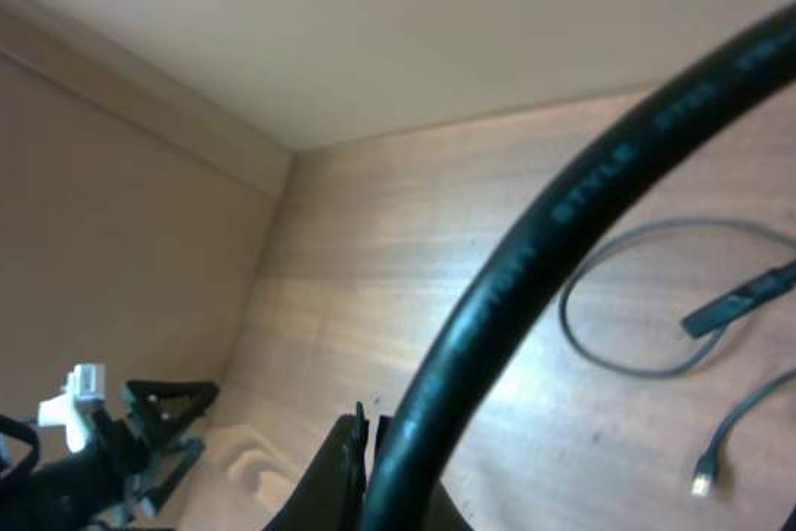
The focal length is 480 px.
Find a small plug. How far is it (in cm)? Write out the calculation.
Position in the image: (706, 469)
Opposite edges: (701, 498), (708, 456)
Size in pixels = sqrt((708 - 701)^2 + (498 - 456)^2) = 43 px
Actual size ≈ 3.6 cm
Depth = focal length * actual size / size in pixels = 480 * 3.6 / 43 = 40.2 cm
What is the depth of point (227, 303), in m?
0.965
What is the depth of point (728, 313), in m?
0.426
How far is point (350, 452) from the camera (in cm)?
7.5
